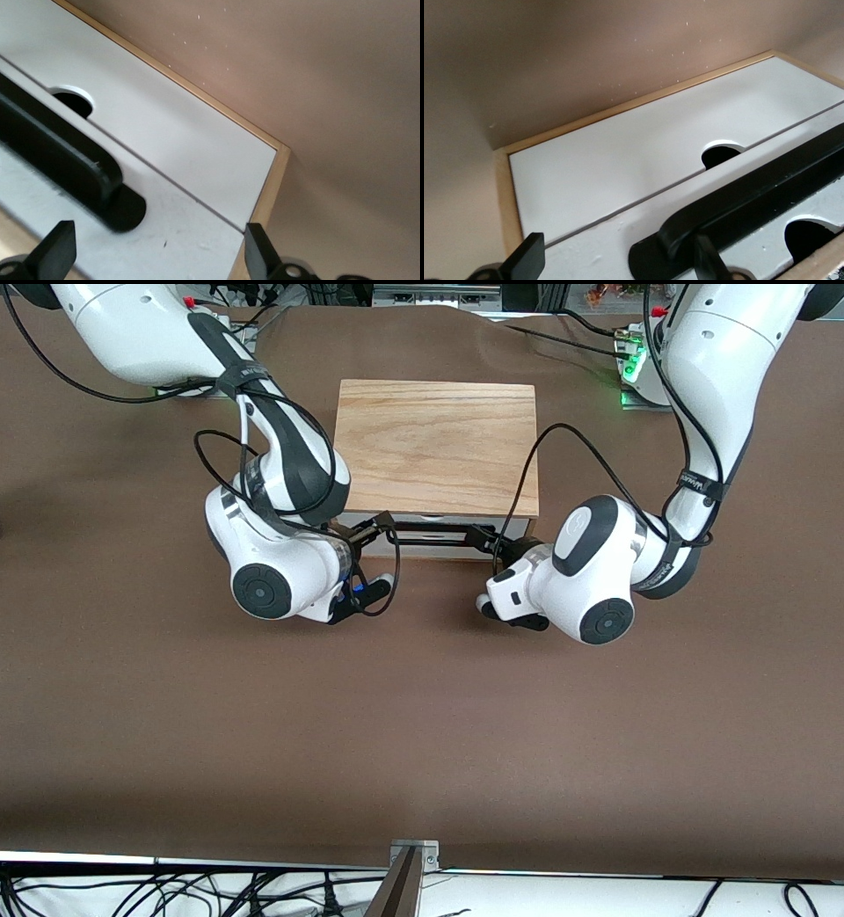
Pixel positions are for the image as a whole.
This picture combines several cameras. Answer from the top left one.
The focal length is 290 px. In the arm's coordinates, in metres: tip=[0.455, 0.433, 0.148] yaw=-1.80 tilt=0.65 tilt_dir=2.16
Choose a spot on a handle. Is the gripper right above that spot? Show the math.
Handle: at (38, 145)
Spot straight below the gripper: (242, 107)
Gap right in the image ~ -0.088 m
Gap up in the image ~ 0.030 m, after correcting for the viewing angle (in raw pixels, the point is below the landing spot)
Image right, in the arm's axes = (cos(yaw), sin(yaw)) = (cos(-1.80), sin(-1.80)) = (-0.227, -0.974)
Image up, in the arm's axes = (-sin(yaw), cos(yaw)) = (0.974, -0.227)
Move = gap right * image right + gap up * image up = -0.088 * (-0.227, -0.974) + 0.030 * (0.974, -0.227) = (0.049, 0.079) m
Target = tip + move = (0.455, 0.433) + (0.049, 0.079) = (0.504, 0.512) m
Length of the move = sqrt(0.049**2 + 0.079**2) = 0.093 m
Lined up (within 0.02 m)? 0.093 >= 0.02, so no
